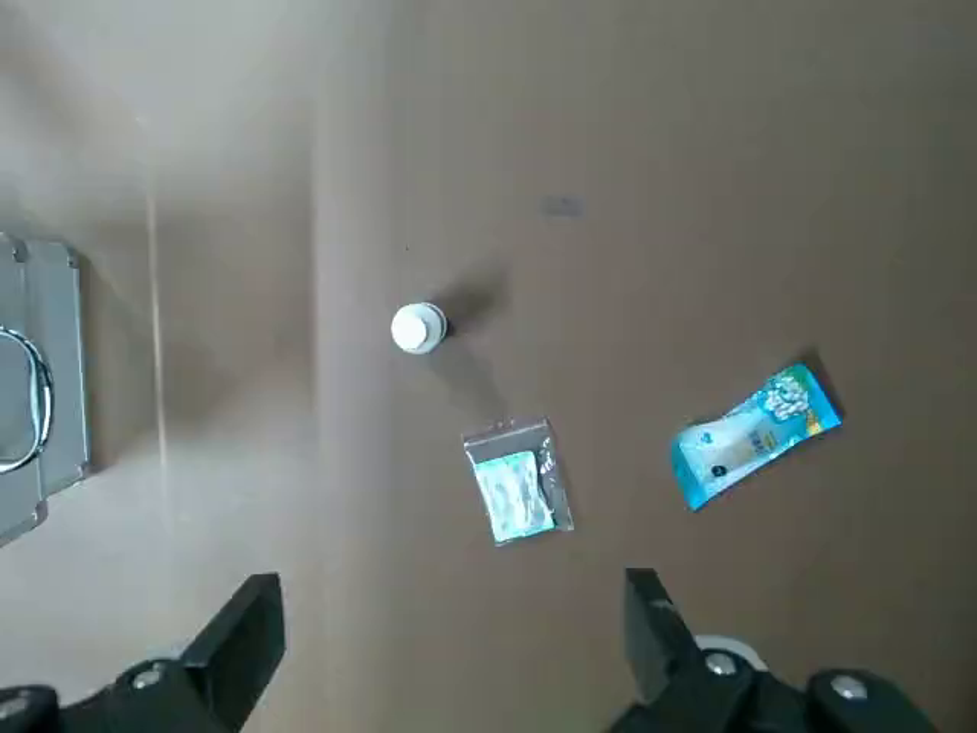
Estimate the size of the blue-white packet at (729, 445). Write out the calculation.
Actual span ≈ 16.7 cm
Endpoints: (676, 477), (822, 391)
Apparent span = √((822 − 676)² + (477 − 391)²) = 169 px
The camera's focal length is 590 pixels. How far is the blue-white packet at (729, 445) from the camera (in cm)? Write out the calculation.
Depth = focal length × actual span ÷ apparent span = 590 × 16.7 ÷ 169 = 58.3 cm
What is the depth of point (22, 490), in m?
0.540
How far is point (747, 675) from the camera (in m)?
0.093
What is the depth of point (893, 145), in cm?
56.8
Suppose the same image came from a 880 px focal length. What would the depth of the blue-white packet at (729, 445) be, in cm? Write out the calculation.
Depth = focal length × actual span ÷ apparent span = 880 × 16.7 ÷ 169 = 87.0 cm
